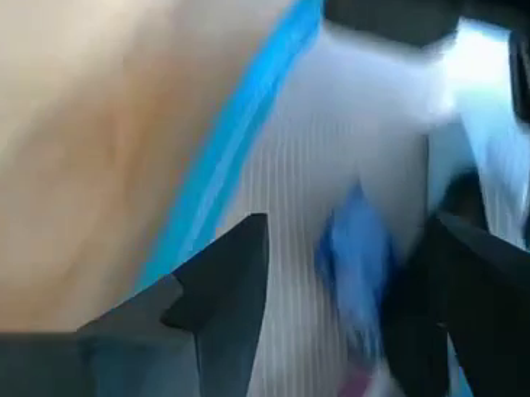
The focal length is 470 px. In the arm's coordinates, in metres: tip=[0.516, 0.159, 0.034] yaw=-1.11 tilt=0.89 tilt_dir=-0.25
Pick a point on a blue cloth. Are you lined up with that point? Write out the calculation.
Blue cloth: at (355, 252)
Where the gripper would land if it went straight down: (253, 245)
Error right in the picture ≈ 0.039 m
Error up in the picture ≈ 0.000 m
Picture right, in the arm's axes = (cos(yaw), sin(yaw)) = (cos(-1.11), sin(-1.11)) = (0.445, -0.896)
Picture up, in the arm's axes = (-sin(yaw), cos(yaw)) = (0.896, 0.445)
Move = error right * picture right + error up * picture up = 0.039 * (0.445, -0.896) + 0.000 * (0.896, 0.445) = (0.017, -0.035) m
New position = tip + move = (0.516, 0.159) + (0.017, -0.035) = (0.533, 0.124) m
Distance to move = sqrt(0.017^2 + (-0.035)^2) = 0.039 m
Lined up (within 0.02 m)? 0.039 >= 0.02, so no
